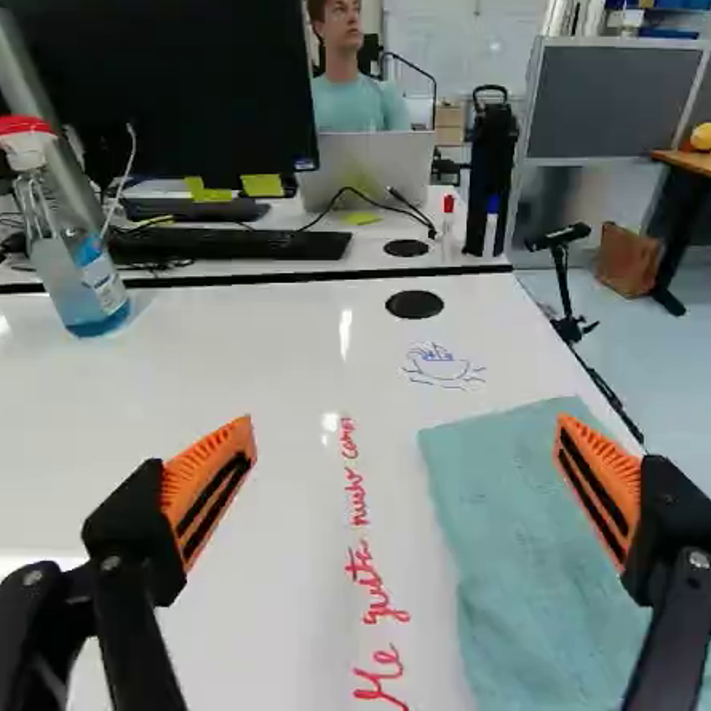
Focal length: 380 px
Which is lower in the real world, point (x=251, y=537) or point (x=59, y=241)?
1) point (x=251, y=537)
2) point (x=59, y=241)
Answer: 1
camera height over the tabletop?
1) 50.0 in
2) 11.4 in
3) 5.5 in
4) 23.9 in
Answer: 2
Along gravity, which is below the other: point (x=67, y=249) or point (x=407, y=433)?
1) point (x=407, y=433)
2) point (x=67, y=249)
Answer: 1
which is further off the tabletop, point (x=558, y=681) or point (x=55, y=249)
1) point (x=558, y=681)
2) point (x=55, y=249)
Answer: 2
